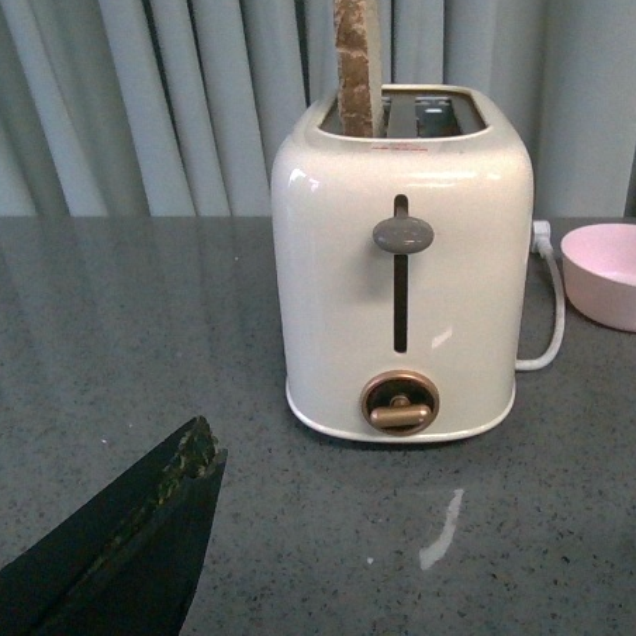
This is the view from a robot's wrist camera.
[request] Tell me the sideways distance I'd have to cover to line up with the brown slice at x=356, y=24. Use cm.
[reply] 2.5 cm to the left.
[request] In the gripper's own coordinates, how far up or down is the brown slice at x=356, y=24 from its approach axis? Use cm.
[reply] 5.2 cm up.
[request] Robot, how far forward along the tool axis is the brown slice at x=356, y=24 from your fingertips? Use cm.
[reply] About 23.3 cm.
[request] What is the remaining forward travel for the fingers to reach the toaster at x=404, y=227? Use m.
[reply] About 0.124 m.
